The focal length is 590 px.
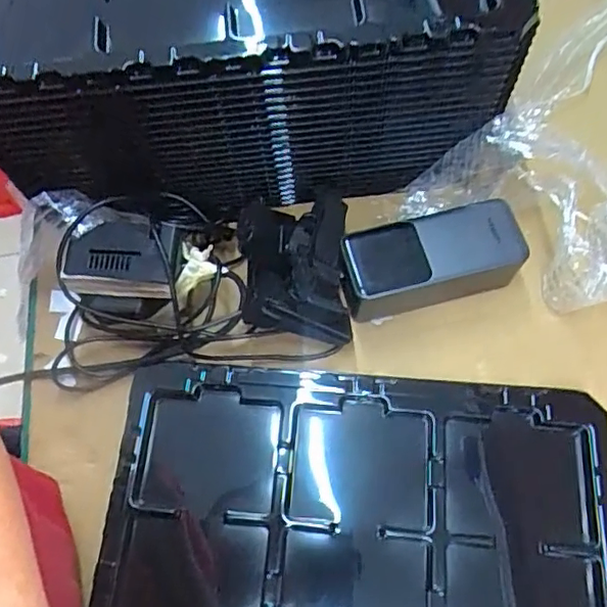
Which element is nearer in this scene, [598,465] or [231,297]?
[598,465]

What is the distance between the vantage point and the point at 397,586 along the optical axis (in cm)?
41.7

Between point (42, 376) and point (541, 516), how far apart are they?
1.202ft

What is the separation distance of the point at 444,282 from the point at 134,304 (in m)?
0.223

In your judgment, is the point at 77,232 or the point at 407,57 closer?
the point at 407,57

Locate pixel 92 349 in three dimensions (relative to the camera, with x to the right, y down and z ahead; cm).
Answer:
(-15.8, 3.5, 44.1)

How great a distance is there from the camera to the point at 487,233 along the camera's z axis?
1.378ft

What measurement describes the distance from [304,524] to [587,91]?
432 mm

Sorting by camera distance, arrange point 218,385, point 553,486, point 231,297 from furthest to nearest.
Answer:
point 231,297
point 218,385
point 553,486

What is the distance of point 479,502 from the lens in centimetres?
39.5

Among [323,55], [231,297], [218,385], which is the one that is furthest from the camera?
[231,297]

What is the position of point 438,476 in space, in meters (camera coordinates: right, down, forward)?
(0.092, 0.118, 0.400)

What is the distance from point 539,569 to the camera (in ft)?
1.231

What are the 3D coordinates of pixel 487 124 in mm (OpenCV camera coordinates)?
(128, -125, 408)

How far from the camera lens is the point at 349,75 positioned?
36.4 centimetres

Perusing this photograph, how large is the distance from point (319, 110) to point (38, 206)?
0.205 m

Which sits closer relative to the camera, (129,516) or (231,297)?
(129,516)

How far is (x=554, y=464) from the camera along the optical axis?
15.54 inches

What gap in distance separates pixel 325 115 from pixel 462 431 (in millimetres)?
238

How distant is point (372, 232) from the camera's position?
1.396ft

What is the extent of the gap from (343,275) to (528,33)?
0.649ft

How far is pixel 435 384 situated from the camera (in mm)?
425

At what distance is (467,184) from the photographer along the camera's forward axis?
1.510ft
